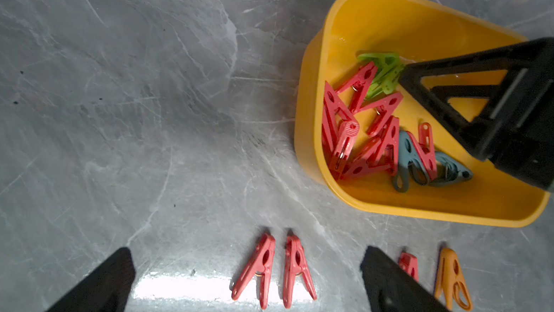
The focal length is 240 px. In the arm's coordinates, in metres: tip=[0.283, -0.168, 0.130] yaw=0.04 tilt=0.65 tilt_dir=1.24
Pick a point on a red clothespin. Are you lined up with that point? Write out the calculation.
Red clothespin: pixel (260, 264)
Going straight down, the gripper lands at: (218, 204)
Gap right in the picture ≈ 0.035 m
Gap up in the picture ≈ -0.046 m
Picture right, in the arm's axes = (cos(yaw), sin(yaw)) = (cos(0.04), sin(0.04)) = (0.999, 0.040)
Picture up, in the arm's axes = (-sin(yaw), cos(yaw)) = (-0.040, 0.999)
Move = gap right × picture right + gap up × picture up = 0.035 × (0.999, 0.040) + (-0.046) × (-0.040, 0.999) = (0.037, -0.045) m
Target = tip + move = (0.283, -0.168) + (0.037, -0.045) = (0.320, -0.213) m
Length of the move = √(0.037² + (-0.045)²) = 0.058 m
Lined up (within 0.02 m)? 0.058 ≥ 0.02, so no
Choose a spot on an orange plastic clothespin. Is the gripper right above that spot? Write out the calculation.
Orange plastic clothespin: pixel (451, 283)
Going straight down, the gripper lands at: (218, 204)
Gap right in the picture ≈ 0.242 m
Gap up in the picture ≈ -0.085 m
Picture right, in the arm's axes = (cos(yaw), sin(yaw)) = (cos(0.04), sin(0.04)) = (0.999, 0.040)
Picture up, in the arm's axes = (-sin(yaw), cos(yaw)) = (-0.040, 0.999)
Move = gap right × picture right + gap up × picture up = 0.242 × (0.999, 0.040) + (-0.085) × (-0.040, 0.999) = (0.245, -0.075) m
Target = tip + move = (0.283, -0.168) + (0.245, -0.075) = (0.528, -0.243) m
Length of the move = √(0.245² + (-0.075)²) = 0.256 m
Lined up (within 0.02 m)? 0.256 ≥ 0.02, so no
